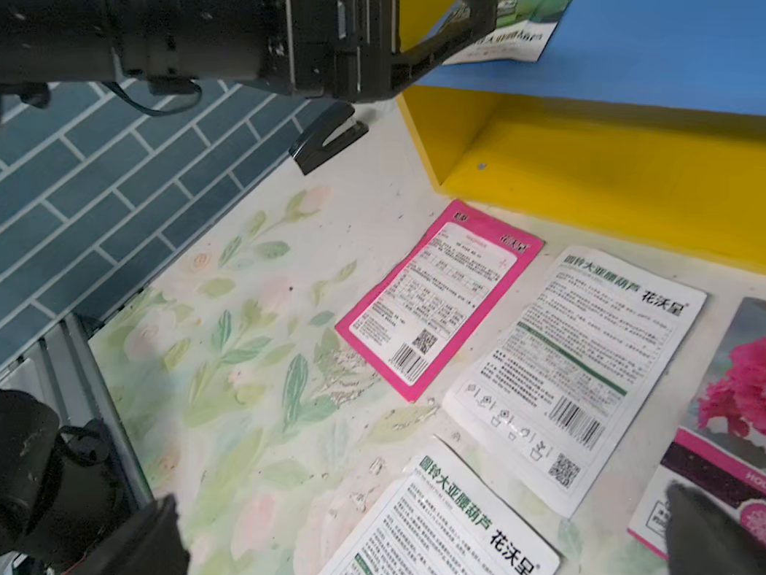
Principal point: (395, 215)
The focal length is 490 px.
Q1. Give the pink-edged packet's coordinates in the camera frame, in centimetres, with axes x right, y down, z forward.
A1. [0.5, 7.1, 43.4]

